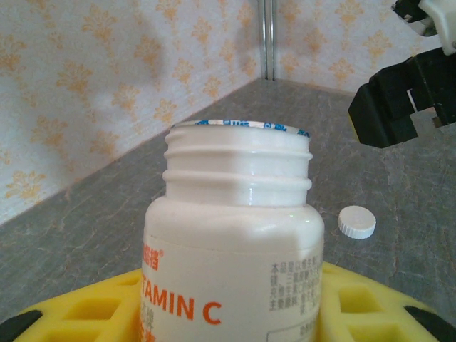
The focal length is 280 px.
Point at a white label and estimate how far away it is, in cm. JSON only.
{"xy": [203, 295], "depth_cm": 5.4}
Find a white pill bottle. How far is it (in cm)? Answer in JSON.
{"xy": [233, 246], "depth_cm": 5.4}
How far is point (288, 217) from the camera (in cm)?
5.8
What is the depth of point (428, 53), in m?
0.216
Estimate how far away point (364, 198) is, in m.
0.381
